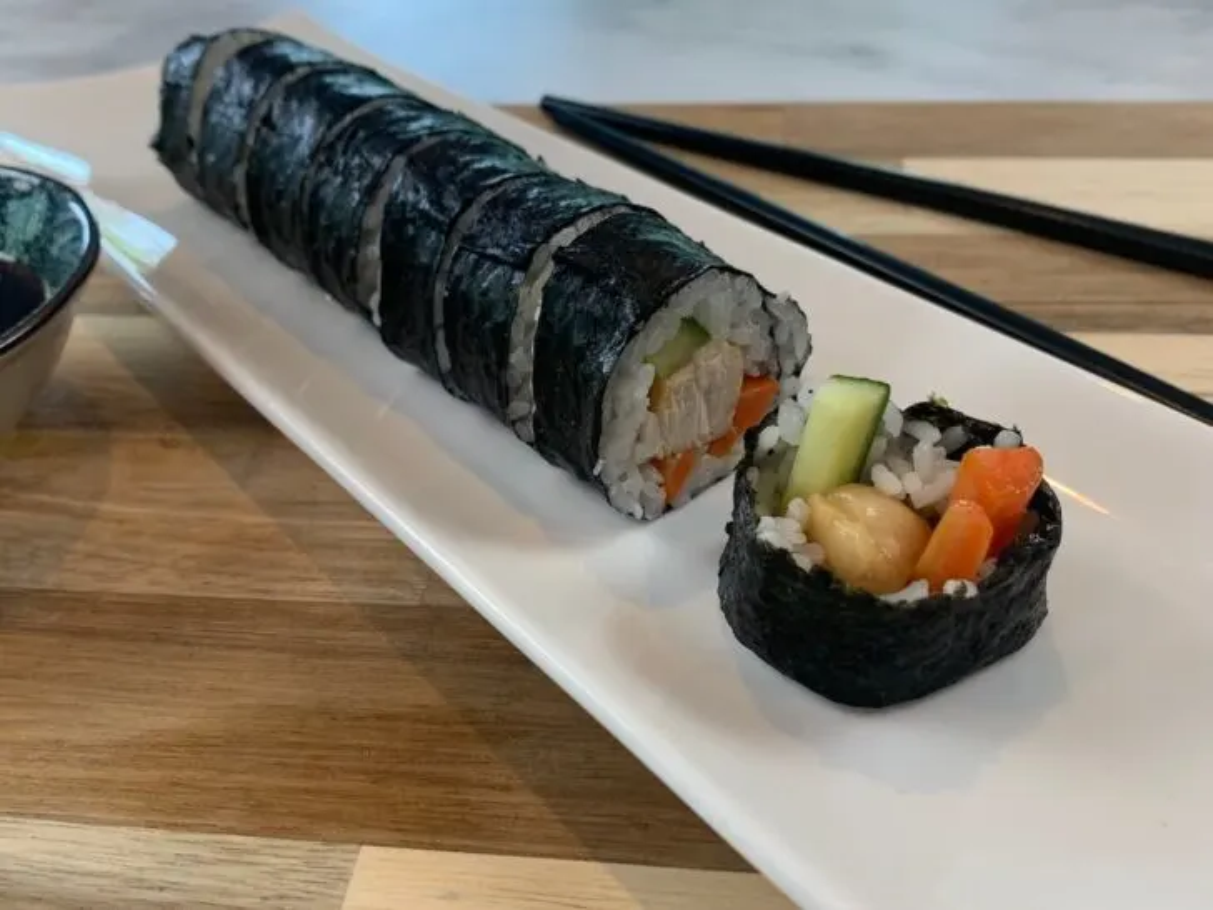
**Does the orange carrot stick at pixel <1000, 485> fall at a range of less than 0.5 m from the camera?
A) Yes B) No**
A

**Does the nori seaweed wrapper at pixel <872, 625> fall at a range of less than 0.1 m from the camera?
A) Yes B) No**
B

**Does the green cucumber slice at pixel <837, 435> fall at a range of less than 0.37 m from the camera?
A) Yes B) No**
A

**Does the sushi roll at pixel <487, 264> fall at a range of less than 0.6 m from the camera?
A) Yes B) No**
A

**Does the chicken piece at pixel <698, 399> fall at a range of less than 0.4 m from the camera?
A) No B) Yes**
B

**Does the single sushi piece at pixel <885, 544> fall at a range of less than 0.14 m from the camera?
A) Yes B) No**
B

